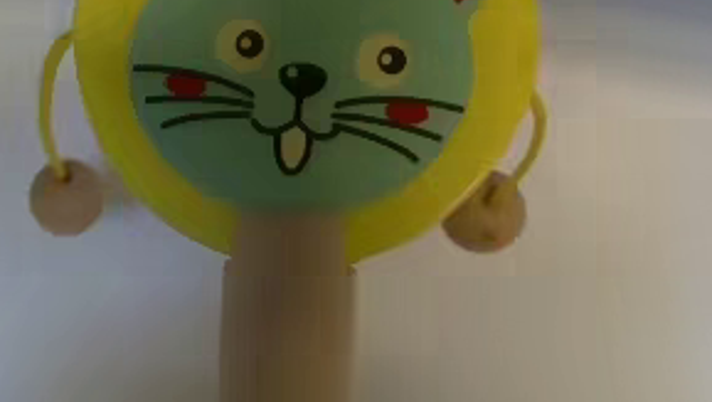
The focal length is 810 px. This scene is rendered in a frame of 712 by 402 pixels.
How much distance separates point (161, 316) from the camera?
146 mm

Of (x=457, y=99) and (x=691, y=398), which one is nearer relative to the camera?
(x=457, y=99)

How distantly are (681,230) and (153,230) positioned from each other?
110mm

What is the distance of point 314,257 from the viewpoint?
0.093 m

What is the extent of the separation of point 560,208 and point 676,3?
0.216 ft

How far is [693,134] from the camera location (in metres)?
0.189

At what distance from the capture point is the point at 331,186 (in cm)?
9.5

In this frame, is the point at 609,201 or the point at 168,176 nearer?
the point at 168,176

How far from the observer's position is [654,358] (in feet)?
0.539

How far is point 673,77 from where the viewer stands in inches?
7.66

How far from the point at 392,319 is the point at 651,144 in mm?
74

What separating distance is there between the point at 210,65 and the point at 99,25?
0.016 metres

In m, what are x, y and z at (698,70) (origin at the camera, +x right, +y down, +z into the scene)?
(0.079, -0.030, 0.197)

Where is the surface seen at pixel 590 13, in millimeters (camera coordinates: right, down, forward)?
(54, -43, 197)

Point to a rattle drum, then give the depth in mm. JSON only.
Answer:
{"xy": [294, 50], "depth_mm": 94}

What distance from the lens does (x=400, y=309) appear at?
0.517ft

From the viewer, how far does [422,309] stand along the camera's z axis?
158 millimetres

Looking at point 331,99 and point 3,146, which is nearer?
point 331,99
